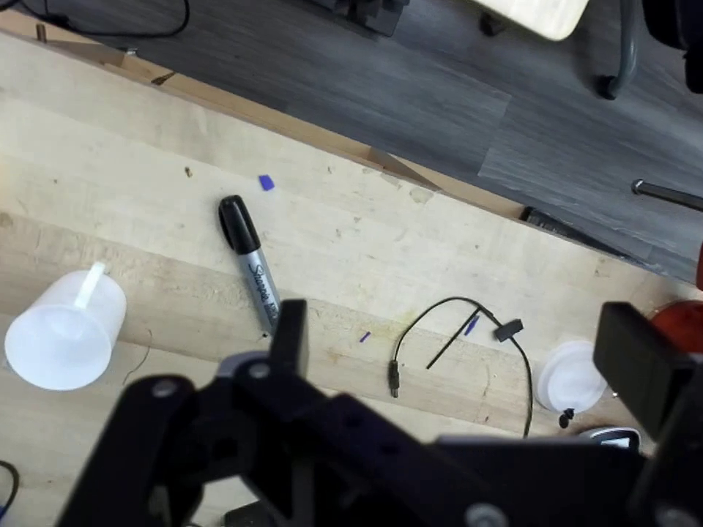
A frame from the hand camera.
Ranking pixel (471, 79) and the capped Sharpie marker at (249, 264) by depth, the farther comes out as pixel (471, 79).
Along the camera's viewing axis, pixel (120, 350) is 0.499 metres out.
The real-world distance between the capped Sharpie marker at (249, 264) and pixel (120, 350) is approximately 0.150 metres.
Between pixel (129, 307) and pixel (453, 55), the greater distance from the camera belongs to pixel (453, 55).
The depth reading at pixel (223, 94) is 1.236 metres.
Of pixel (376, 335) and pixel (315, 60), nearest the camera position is pixel (376, 335).
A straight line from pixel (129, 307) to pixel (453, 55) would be 1.168 metres long.
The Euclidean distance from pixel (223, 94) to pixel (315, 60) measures 0.255 metres.
